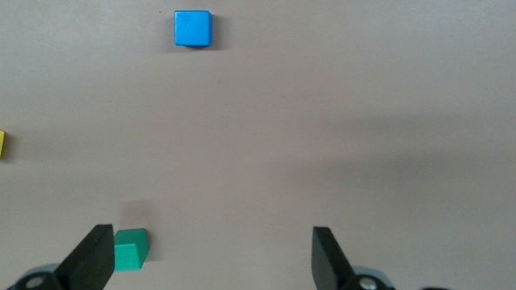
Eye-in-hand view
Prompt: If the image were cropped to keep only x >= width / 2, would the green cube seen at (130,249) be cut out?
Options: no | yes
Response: yes

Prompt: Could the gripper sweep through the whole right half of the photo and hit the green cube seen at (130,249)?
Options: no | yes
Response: no

